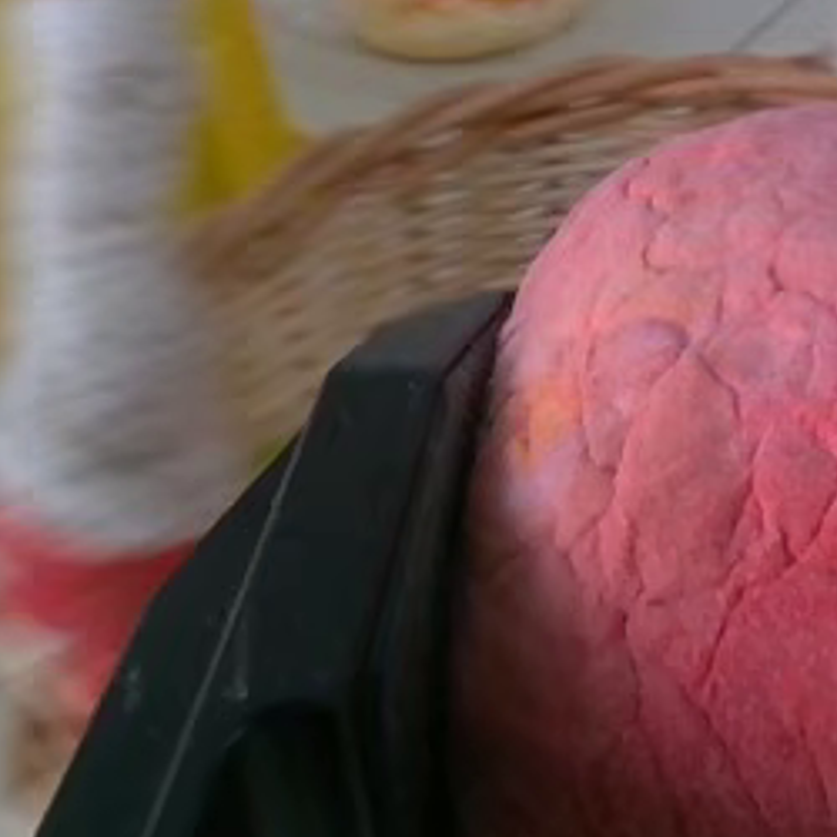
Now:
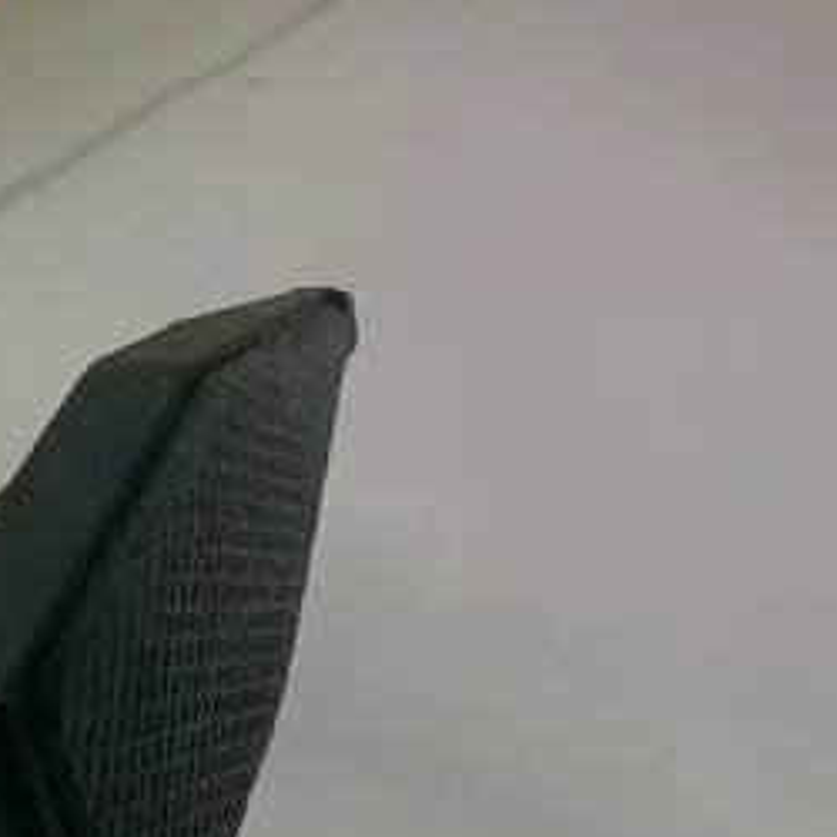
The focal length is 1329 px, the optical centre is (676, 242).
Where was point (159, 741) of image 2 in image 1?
on the gripper
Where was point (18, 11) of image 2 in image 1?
hidden
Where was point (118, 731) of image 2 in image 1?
on the gripper
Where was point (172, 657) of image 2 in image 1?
on the gripper
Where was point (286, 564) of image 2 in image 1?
on the gripper
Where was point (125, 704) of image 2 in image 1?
on the gripper
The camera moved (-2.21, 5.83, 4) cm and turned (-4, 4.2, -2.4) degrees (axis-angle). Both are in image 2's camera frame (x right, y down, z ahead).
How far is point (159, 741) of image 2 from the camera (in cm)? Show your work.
In image 1: it moves with the camera, so can't triangulate
Depth by eye ≈ 6.8 cm
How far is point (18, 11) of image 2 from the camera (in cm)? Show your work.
In image 1: hidden, so can't triangulate
Depth by eye ≈ 31.1 cm
